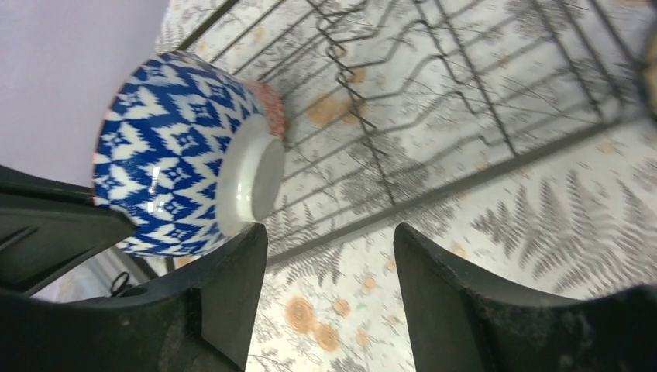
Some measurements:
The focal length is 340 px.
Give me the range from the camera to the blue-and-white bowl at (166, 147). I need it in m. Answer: 0.141 m
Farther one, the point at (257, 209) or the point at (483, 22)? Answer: The point at (483, 22)
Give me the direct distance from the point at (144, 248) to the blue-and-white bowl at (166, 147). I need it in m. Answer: 0.053 m
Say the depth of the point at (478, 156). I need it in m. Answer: 0.300 m
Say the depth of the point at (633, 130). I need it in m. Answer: 0.247 m
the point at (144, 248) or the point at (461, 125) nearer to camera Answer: The point at (144, 248)
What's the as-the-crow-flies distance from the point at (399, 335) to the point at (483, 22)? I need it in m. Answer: 0.306 m
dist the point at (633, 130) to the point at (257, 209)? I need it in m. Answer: 0.278 m
